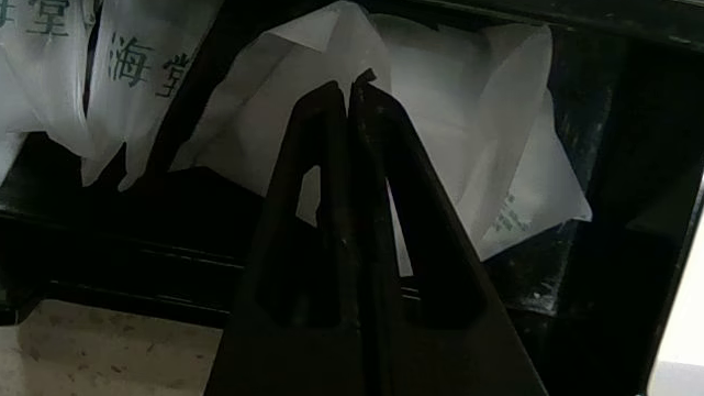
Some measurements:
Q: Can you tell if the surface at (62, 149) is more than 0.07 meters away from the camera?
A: yes
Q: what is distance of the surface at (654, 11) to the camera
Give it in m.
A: 0.119 meters
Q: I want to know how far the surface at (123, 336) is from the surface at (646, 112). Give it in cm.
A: 14.2 centimeters
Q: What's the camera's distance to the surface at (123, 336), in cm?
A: 19.3 centimeters
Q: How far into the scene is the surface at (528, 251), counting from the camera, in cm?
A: 18.1 centimeters
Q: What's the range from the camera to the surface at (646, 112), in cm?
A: 16.0 centimeters
